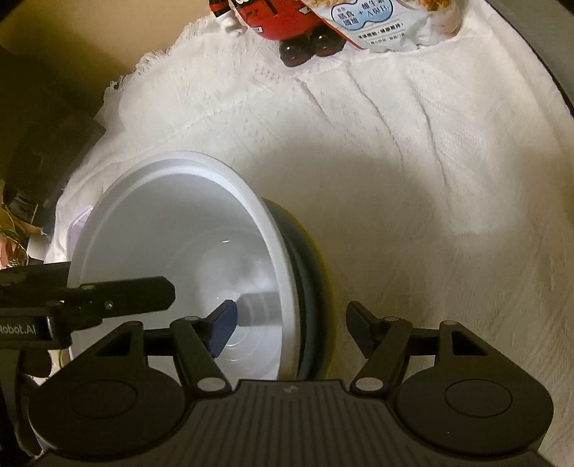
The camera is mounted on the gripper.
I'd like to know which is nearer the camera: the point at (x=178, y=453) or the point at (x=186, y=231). point at (x=178, y=453)
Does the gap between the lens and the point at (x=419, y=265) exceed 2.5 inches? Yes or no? Yes
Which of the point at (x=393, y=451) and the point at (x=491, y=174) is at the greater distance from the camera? point at (x=491, y=174)
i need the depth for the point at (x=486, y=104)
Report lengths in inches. 5.9
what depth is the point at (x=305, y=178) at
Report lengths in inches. 8.8
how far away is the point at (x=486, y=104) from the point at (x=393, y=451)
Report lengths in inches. 9.1
